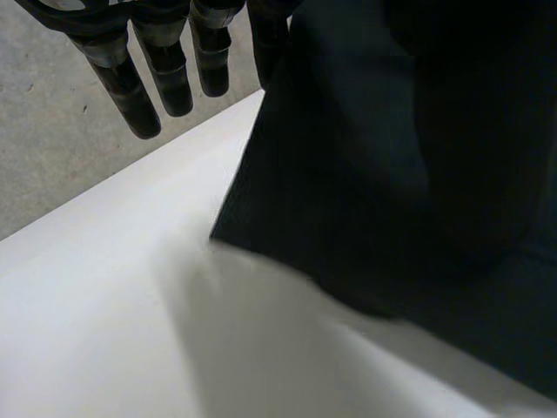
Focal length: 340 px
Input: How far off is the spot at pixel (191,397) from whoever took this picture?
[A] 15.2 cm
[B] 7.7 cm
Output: A
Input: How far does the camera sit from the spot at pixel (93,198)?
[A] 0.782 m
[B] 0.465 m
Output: B
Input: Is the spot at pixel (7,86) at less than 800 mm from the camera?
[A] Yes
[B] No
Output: A
